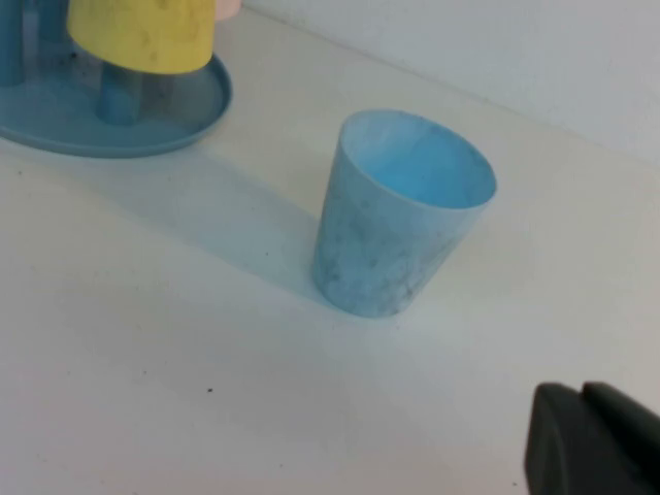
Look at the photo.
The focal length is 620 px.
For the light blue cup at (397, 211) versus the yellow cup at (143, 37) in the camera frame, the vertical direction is down.
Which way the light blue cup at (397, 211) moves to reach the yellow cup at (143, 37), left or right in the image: left.
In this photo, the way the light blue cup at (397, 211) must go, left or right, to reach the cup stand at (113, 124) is left.
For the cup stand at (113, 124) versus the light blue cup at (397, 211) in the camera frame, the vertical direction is up.
